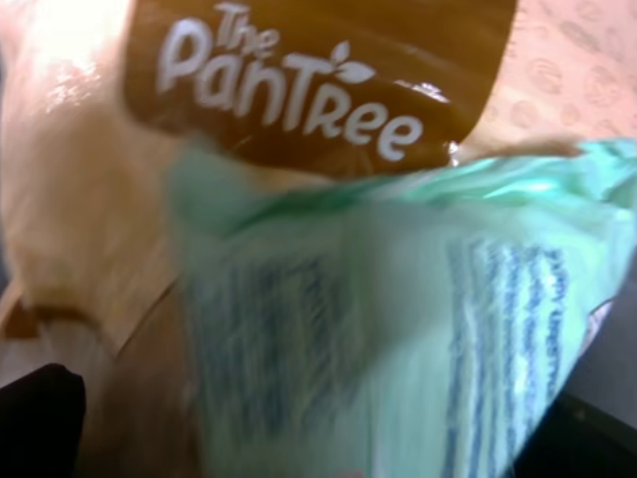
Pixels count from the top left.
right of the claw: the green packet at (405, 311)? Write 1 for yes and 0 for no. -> 1
